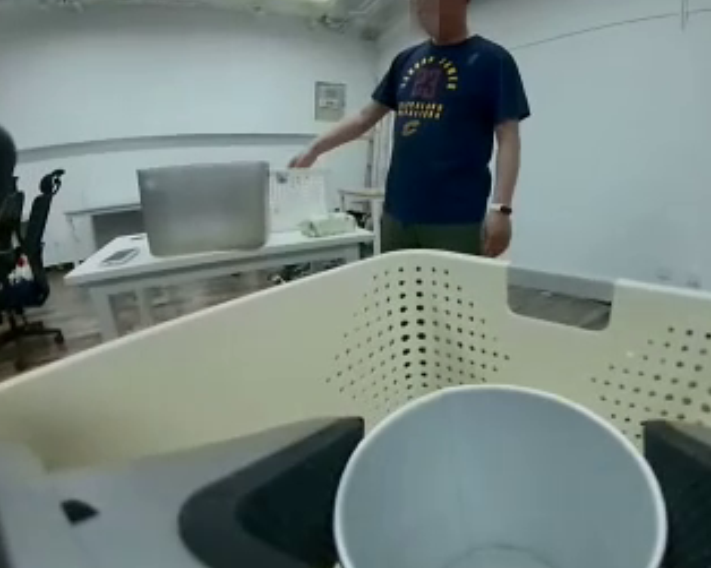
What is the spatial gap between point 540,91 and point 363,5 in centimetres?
269.3

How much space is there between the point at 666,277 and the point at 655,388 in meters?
2.251

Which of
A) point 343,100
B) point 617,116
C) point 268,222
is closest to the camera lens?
point 268,222

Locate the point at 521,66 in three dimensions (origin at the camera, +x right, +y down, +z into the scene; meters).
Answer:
(1.261, -1.870, 2.319)

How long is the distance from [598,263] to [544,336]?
7.992 ft

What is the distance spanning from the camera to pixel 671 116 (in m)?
1.298

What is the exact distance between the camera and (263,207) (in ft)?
3.373

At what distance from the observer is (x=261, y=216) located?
103.2 cm

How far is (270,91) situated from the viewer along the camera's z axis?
4.320 metres

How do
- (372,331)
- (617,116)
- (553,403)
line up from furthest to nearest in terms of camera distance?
1. (617,116)
2. (372,331)
3. (553,403)

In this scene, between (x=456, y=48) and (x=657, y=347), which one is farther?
(x=456, y=48)

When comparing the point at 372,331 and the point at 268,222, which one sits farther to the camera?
the point at 268,222

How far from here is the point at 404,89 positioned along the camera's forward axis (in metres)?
1.007

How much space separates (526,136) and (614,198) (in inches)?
38.43

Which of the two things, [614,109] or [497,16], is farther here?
[497,16]

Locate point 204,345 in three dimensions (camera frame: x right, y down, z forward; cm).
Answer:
(-7.2, 2.9, 17.2)

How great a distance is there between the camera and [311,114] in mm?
4601

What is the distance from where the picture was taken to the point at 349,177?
506.7 centimetres

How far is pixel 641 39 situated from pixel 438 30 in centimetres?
179.8

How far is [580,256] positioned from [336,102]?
3978mm

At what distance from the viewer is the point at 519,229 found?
269.1 centimetres

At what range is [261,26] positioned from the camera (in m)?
3.965

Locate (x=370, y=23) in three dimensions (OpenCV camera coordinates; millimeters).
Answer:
(-77, -3595, 4203)
